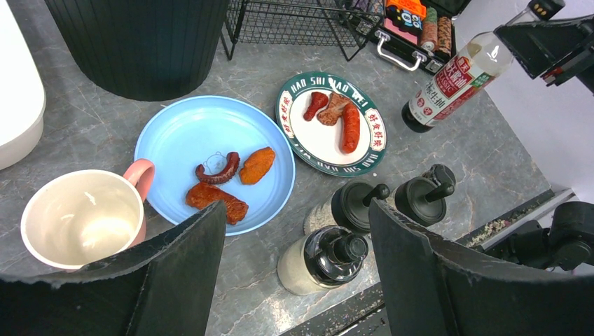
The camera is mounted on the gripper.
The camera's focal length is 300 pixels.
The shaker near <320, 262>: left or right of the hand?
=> right
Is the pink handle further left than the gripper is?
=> Yes
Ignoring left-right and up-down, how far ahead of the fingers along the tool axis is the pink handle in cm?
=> 9.6
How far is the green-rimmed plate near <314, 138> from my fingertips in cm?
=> 34.3
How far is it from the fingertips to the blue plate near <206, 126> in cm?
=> 31.1
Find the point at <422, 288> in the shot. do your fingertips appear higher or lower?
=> Higher
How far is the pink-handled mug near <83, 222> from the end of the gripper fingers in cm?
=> 26.7
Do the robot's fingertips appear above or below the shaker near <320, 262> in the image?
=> Above
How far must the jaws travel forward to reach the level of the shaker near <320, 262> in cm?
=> 3.5
